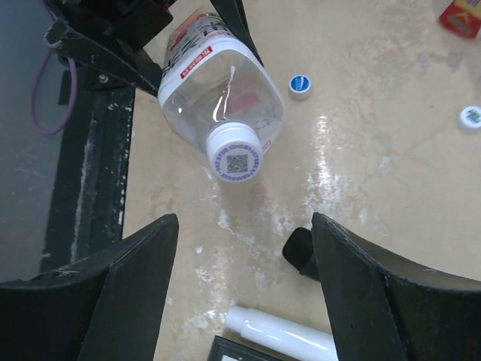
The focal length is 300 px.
Operator: Tell me how wide the white cap at (234, 150) is. Answer in inches. Tell me briefly.
Robot: Width-wise, the white cap at (234, 150) comes in at 1.1 inches.
Operator: How far does the camera sit from the white cap at (234, 150), in inches? Tell me briefly.
Robot: The estimated depth of the white cap at (234, 150) from the camera is 6.1 inches.
